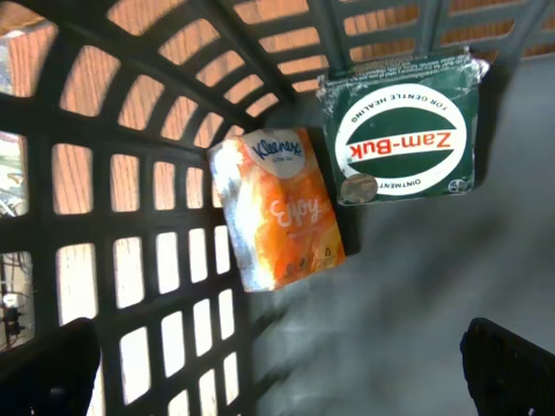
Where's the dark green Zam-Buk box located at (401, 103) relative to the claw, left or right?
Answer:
Right, I think.
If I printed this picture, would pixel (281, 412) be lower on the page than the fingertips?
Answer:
Yes.
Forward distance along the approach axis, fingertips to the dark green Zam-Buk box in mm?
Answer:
Approximately 88 mm.
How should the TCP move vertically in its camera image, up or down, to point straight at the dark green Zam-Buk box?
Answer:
Shift up, then it points at the dark green Zam-Buk box.
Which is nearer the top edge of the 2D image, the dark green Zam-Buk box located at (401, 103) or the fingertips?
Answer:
The dark green Zam-Buk box located at (401, 103) is closer to the top edge than the fingertips.
